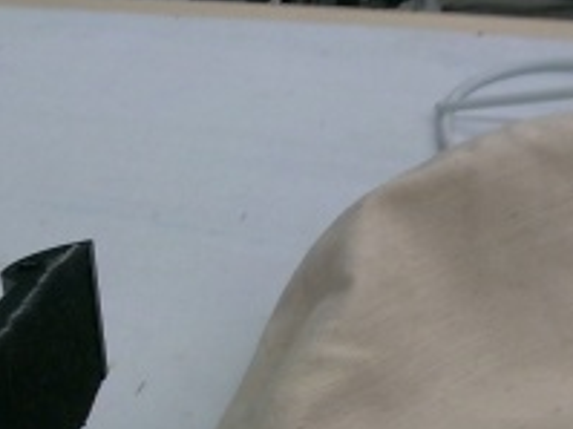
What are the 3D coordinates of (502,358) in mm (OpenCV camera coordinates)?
(51, 34, 148)

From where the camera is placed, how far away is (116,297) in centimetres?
22.8

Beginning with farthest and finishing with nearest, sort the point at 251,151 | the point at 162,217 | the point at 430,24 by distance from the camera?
the point at 430,24, the point at 251,151, the point at 162,217

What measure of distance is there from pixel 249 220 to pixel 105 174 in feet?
0.26

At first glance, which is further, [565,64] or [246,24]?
[246,24]

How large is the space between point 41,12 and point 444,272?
0.42 metres

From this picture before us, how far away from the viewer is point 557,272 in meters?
0.15

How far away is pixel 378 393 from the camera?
13.0 centimetres

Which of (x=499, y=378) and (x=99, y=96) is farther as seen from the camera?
(x=99, y=96)

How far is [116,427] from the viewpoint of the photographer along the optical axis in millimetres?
185

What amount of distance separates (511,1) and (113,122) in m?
1.96

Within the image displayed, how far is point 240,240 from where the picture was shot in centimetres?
24.8

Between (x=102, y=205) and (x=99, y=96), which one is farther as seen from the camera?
(x=99, y=96)

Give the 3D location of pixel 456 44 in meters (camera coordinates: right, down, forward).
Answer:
(0.099, -0.098, 0.370)

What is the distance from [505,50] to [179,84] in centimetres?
18.5

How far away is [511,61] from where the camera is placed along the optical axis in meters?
0.35

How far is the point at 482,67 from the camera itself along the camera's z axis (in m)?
0.35

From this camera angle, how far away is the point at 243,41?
0.40 m

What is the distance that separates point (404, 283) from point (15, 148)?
245 millimetres

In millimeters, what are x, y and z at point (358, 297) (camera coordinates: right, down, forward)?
(16, 18, 135)

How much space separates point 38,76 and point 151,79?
74 mm

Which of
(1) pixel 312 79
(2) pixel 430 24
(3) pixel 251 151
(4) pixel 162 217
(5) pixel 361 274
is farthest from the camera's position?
(2) pixel 430 24

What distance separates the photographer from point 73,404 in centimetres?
8.7
